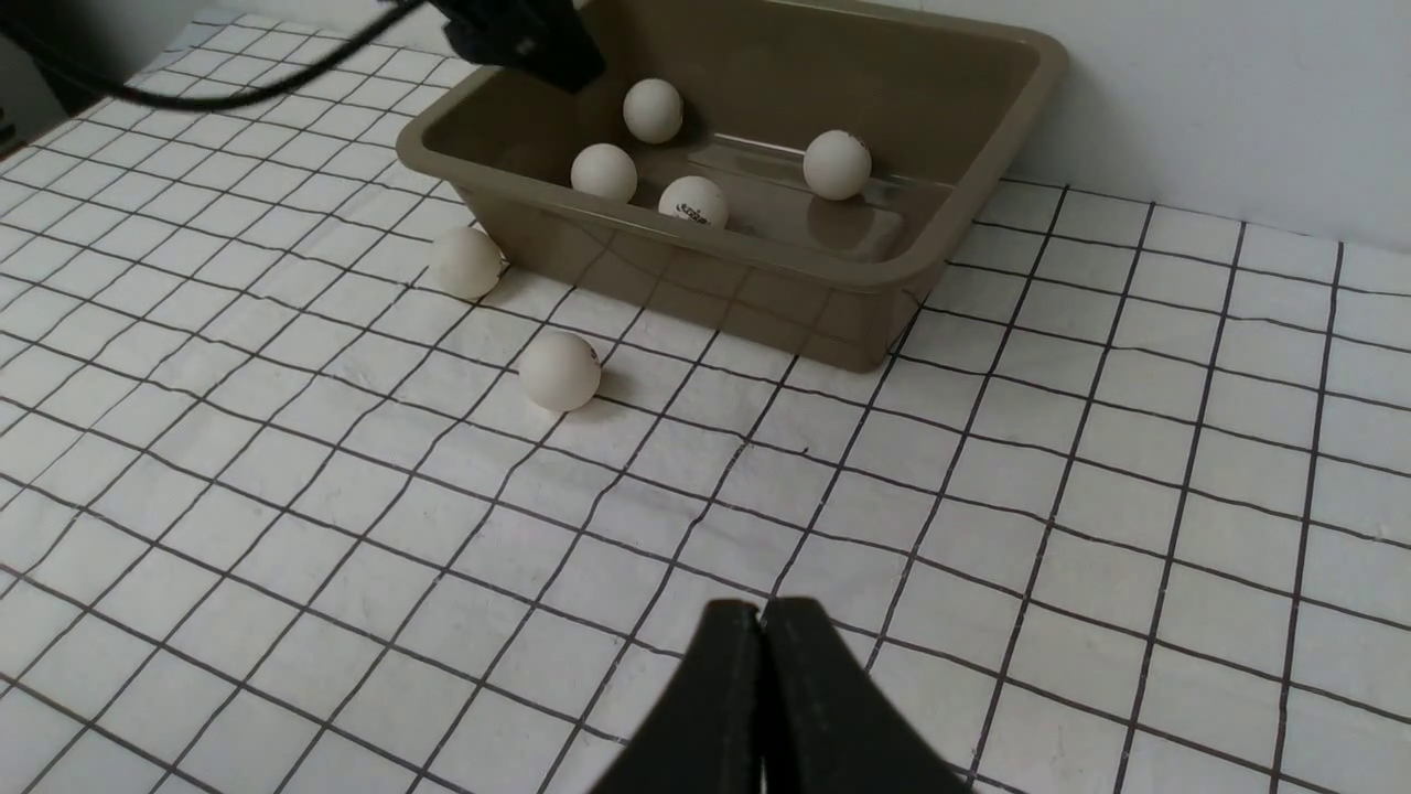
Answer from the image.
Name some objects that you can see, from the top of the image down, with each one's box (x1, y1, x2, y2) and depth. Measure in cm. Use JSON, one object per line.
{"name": "brown plastic bin", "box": [397, 0, 1067, 371], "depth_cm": 46.8}
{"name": "white ball", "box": [623, 78, 683, 144], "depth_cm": 65.3}
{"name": "white ball", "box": [804, 130, 872, 201], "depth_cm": 59.5}
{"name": "white ball", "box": [571, 143, 638, 203], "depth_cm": 60.0}
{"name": "white ball", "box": [658, 175, 729, 227], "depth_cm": 57.5}
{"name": "white ball", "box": [430, 227, 502, 301], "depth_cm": 57.2}
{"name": "white ball", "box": [518, 331, 601, 412], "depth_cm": 50.0}

